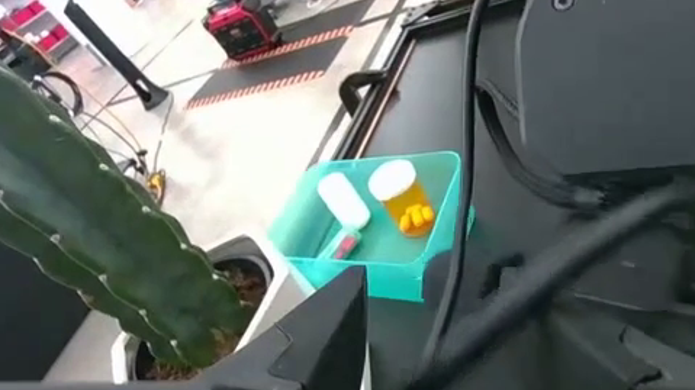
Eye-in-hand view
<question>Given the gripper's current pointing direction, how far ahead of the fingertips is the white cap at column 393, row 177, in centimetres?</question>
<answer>35 cm.</answer>
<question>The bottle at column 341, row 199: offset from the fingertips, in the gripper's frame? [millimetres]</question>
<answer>Left by 66 mm, then down by 111 mm, then forward by 377 mm.</answer>
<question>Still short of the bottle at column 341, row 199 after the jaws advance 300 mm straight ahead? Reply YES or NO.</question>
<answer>YES.</answer>
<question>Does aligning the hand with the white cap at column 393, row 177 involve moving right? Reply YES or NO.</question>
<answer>NO.</answer>
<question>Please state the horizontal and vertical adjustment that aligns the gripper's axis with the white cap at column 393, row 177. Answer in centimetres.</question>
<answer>Left by 1 cm, then down by 8 cm.</answer>
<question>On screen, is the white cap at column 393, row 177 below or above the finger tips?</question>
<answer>Above.</answer>
